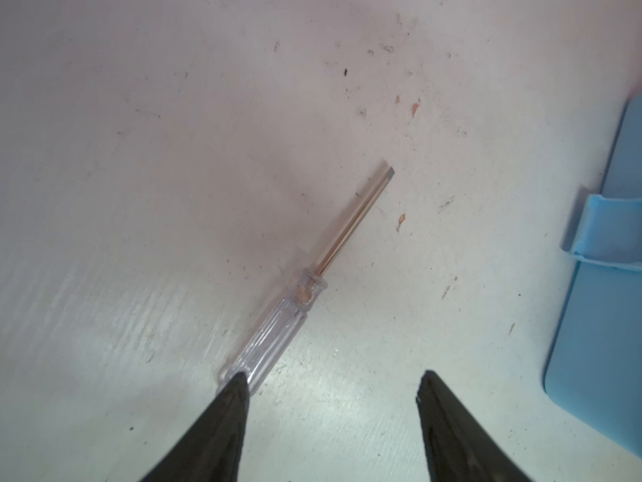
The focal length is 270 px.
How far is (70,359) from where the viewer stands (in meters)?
0.124

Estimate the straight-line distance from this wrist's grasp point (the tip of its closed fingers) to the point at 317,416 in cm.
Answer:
7.7

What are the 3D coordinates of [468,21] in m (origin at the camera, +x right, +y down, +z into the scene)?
(0.094, -0.131, 0.166)

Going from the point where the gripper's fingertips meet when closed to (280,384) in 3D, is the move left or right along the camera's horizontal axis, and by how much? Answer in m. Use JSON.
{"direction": "left", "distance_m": 0.025}

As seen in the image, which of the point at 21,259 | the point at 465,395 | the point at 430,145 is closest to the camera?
the point at 21,259

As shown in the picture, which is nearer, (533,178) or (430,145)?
(430,145)

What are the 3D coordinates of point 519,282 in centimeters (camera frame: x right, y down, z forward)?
(14.9, 2.9, 19.4)

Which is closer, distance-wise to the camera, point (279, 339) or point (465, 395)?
point (279, 339)

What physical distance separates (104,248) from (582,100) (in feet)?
1.073

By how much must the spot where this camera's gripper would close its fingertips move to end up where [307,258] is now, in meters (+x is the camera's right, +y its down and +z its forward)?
(-0.010, -0.041, 0.054)

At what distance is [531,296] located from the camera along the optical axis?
199 mm

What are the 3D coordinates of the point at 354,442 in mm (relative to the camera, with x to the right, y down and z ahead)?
(21, 115, 166)

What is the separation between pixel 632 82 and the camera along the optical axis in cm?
21.5

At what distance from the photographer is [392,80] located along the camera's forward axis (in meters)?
0.155

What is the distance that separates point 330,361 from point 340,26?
0.573 feet

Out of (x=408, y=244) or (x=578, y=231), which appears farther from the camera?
(x=578, y=231)

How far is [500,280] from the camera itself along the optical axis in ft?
0.620

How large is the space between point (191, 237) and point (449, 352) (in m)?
0.174

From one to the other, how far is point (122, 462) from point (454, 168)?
23.2cm

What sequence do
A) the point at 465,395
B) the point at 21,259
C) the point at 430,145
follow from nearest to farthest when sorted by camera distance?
the point at 21,259 < the point at 430,145 < the point at 465,395

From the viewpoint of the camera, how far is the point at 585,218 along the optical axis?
0.641 ft

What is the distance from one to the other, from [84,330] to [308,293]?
3.94 inches

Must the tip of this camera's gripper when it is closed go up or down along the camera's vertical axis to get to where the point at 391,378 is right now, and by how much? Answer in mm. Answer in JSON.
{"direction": "down", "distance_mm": 32}

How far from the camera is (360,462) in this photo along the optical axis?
0.168 meters

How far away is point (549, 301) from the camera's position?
0.671ft

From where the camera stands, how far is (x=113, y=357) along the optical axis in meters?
0.128

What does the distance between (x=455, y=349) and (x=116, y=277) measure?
0.200 meters
